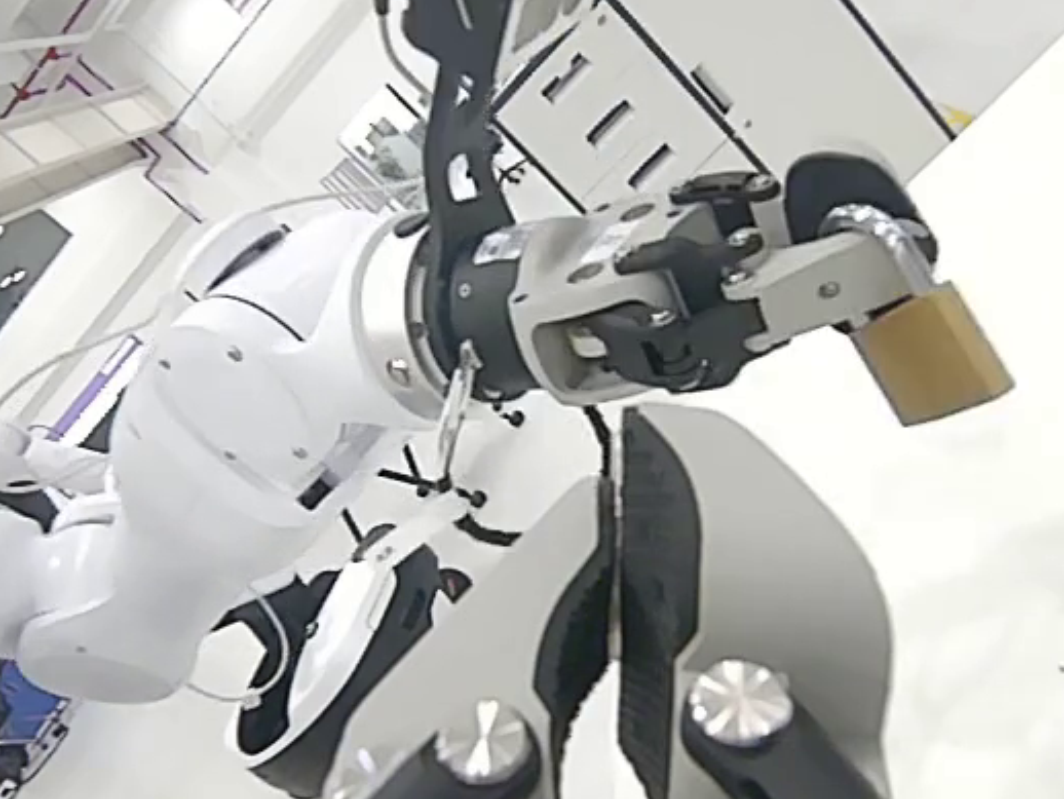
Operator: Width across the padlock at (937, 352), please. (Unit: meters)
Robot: around 0.029 m
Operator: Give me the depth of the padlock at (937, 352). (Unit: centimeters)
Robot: around 26.0 cm
